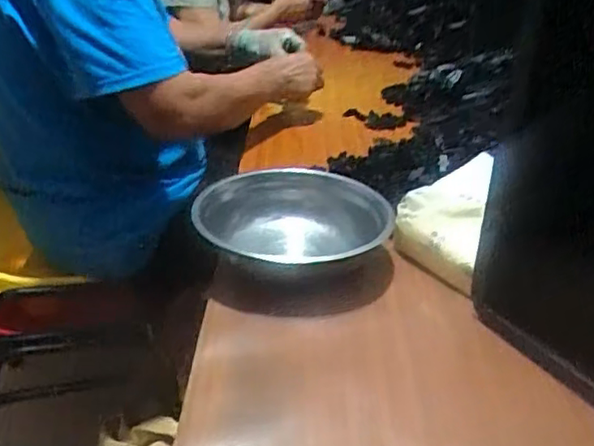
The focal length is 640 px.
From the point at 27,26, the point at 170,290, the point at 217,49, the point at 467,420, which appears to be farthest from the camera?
the point at 217,49

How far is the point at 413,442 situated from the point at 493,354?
0.136 metres

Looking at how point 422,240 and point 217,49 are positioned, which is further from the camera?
point 217,49

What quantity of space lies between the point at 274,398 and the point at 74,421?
2.364ft

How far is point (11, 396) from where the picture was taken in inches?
41.15

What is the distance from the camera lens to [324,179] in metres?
0.738

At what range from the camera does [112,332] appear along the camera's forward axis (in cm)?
104.7

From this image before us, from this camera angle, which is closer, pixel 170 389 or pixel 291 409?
pixel 291 409

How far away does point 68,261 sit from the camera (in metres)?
1.000

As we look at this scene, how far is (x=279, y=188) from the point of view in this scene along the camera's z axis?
74.6 cm

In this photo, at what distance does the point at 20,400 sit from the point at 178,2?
1031 mm

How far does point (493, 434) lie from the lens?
0.463m

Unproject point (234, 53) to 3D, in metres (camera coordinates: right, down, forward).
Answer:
(-0.122, -0.333, 1.244)

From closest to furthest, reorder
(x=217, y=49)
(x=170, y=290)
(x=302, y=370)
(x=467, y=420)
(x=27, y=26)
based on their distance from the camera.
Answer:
(x=467, y=420)
(x=302, y=370)
(x=27, y=26)
(x=170, y=290)
(x=217, y=49)

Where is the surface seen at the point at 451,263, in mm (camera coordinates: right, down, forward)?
(154, 40, 636)

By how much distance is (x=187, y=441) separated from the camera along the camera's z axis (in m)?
0.457

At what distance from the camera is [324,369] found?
1.708 feet

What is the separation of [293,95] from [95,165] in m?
0.398

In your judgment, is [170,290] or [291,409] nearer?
[291,409]

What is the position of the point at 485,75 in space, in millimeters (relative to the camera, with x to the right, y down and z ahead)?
(363, -285, 1225)

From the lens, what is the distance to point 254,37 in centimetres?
124.3

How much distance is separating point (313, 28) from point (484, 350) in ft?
5.876

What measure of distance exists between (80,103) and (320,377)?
0.526m
